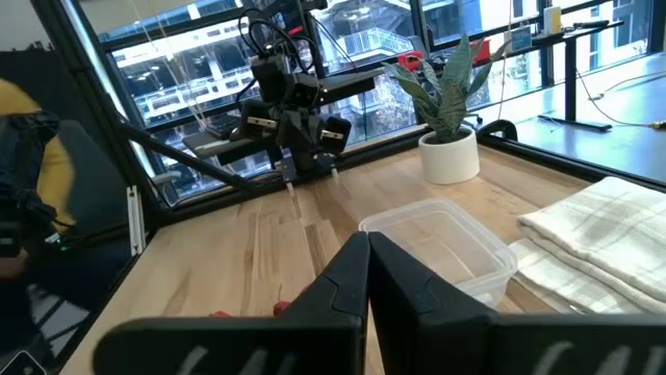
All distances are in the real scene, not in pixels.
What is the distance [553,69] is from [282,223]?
12.921 feet

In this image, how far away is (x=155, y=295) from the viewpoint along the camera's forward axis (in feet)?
1.636

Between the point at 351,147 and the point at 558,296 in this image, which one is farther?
the point at 351,147

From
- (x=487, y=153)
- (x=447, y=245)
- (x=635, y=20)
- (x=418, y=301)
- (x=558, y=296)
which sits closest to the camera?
(x=418, y=301)

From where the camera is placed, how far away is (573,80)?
297.6cm

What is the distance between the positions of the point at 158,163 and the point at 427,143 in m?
0.593

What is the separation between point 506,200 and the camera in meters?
0.493

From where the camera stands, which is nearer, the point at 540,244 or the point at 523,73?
the point at 540,244

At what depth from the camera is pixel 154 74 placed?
3.191m

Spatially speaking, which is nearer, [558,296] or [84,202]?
[558,296]

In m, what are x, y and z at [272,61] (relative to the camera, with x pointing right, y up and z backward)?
(-0.112, 0.214, -0.567)

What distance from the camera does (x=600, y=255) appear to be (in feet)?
1.014

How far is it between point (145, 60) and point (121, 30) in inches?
11.92

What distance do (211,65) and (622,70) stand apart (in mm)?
4191

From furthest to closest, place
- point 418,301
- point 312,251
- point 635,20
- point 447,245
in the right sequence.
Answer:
point 635,20 > point 312,251 > point 447,245 > point 418,301

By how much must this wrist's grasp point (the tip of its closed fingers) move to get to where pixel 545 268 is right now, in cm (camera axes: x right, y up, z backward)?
(19.3, -6.0, -22.1)

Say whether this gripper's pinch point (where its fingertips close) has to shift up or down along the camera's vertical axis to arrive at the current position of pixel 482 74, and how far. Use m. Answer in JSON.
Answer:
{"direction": "up", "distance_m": 0.206}

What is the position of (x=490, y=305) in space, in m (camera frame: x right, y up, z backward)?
(0.141, -0.109, -0.312)

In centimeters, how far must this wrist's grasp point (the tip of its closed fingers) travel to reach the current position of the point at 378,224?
33.0

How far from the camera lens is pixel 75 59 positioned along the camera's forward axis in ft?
2.027

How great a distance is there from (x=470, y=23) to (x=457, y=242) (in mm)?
3525

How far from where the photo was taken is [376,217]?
0.438 meters

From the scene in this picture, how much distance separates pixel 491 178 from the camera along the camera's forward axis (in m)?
0.569

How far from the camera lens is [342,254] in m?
0.087

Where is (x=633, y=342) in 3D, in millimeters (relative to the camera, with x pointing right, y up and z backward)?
(31, -16, -35)

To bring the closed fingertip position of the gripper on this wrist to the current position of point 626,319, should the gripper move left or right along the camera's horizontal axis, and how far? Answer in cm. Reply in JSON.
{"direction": "right", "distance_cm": 2.0}

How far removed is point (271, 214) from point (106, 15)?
3.402 metres
